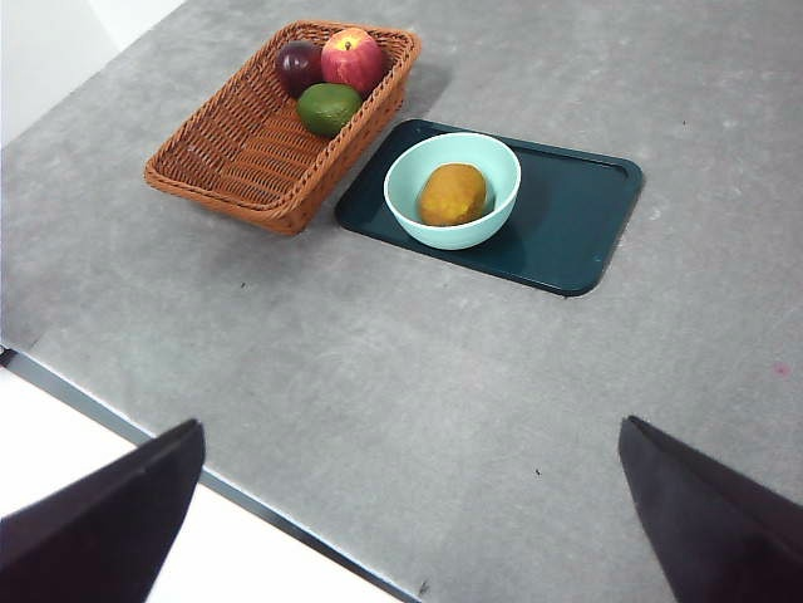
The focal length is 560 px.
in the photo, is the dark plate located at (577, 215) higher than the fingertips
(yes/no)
yes
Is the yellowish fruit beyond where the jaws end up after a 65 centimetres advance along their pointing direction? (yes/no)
no
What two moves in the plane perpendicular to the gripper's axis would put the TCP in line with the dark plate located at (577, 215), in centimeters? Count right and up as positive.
15.1, -4.3
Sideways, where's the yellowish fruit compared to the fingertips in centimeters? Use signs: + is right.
3.6
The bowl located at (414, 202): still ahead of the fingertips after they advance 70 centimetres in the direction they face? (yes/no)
no
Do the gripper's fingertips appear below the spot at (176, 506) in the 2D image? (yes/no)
no
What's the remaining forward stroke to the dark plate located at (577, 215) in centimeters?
40.4
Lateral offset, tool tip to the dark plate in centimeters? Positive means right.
15.1
